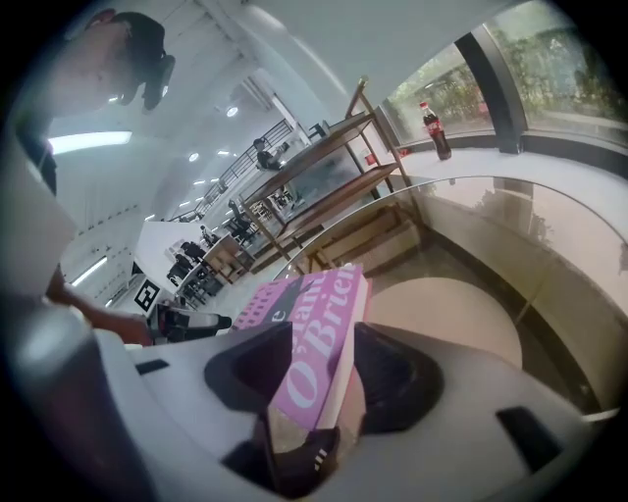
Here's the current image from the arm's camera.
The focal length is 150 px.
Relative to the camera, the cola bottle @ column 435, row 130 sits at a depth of 0.39 meters.
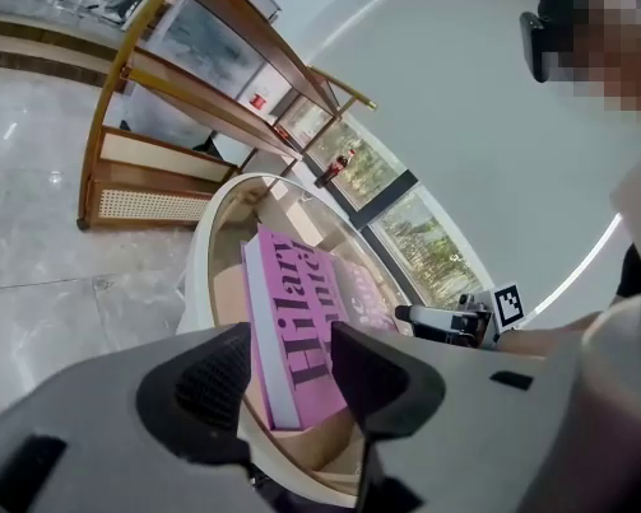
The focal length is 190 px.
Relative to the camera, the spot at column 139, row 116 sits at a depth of 0.53 meters.
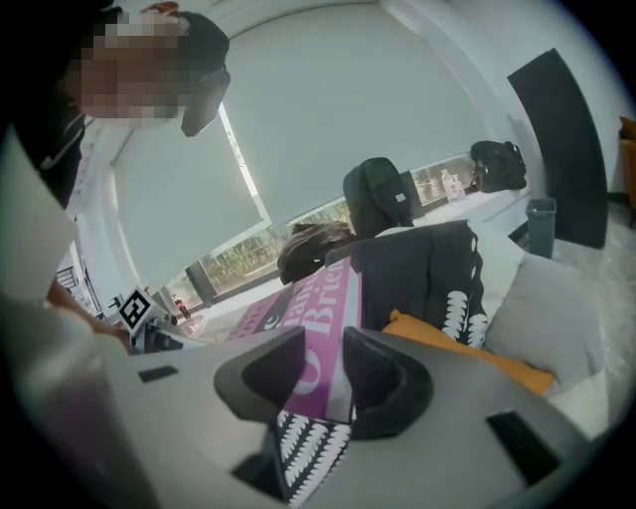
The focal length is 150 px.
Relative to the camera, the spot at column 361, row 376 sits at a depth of 0.08 meters.
